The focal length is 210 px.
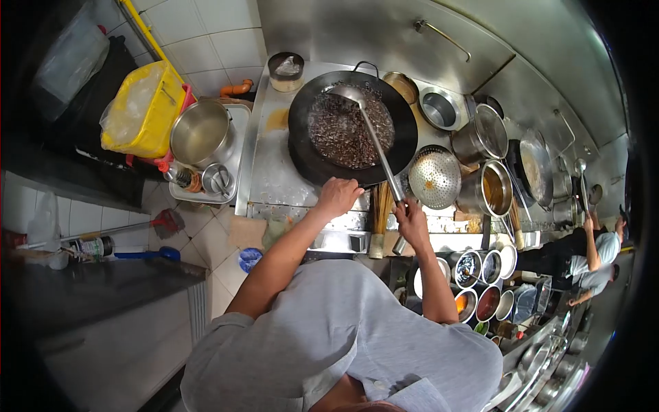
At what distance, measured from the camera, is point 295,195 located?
2.569 feet

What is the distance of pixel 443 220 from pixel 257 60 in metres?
1.26

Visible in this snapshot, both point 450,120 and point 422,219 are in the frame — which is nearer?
point 422,219

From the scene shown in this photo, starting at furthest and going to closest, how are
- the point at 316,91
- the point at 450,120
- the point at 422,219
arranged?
1. the point at 450,120
2. the point at 316,91
3. the point at 422,219

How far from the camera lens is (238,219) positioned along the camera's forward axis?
71.0 cm

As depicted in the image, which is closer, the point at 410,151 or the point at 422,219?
the point at 422,219

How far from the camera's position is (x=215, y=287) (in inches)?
51.87

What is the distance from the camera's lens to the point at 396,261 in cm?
108.6

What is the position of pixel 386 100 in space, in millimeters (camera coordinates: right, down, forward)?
(249, -362, 716)

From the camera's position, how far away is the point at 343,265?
0.45m

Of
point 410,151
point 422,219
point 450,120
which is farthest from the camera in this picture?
point 450,120

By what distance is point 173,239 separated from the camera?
1331 mm

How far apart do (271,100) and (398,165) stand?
601 mm

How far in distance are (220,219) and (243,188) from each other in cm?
81.8

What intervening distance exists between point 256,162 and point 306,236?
1.443ft

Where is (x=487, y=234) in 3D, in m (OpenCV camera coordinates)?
(0.776, 0.181, 0.740)

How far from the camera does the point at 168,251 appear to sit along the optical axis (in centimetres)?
127.6

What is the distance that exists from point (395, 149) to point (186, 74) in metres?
1.30

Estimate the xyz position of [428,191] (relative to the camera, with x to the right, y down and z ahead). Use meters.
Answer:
(0.438, -0.016, 0.779)

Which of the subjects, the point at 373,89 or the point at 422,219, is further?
the point at 373,89

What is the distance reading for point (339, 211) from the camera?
510mm

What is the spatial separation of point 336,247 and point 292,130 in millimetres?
421

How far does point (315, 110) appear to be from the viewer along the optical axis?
714 millimetres
